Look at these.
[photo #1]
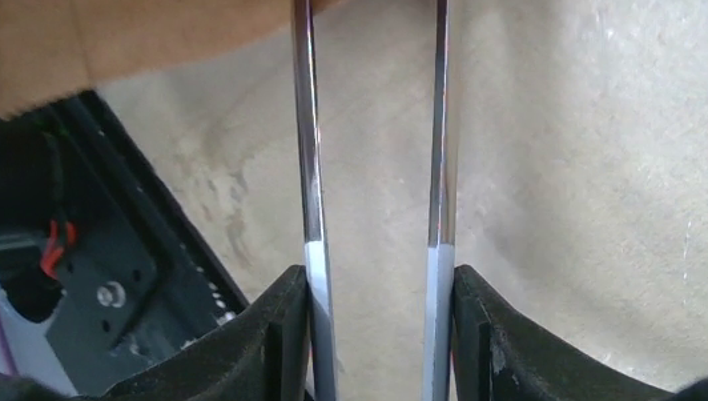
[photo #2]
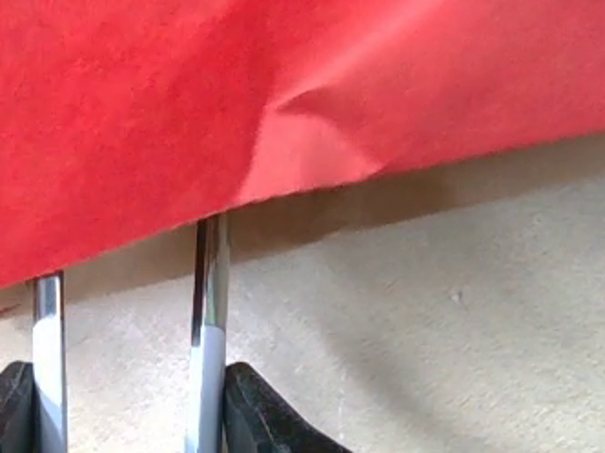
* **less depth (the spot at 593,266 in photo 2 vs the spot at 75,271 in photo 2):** the spot at 593,266 in photo 2
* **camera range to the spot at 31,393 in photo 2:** 119 millimetres
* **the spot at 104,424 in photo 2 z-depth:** 221 millimetres
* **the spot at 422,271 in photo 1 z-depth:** 205 millimetres
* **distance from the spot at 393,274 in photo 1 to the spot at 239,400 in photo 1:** 145 millimetres
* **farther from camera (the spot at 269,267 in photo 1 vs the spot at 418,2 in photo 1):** the spot at 269,267 in photo 1
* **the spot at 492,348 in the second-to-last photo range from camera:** 90 millimetres
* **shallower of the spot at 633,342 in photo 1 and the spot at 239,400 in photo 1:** the spot at 239,400 in photo 1
